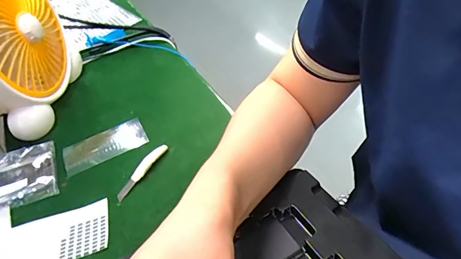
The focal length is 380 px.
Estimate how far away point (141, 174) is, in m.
0.457
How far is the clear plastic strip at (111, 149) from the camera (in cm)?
52.1
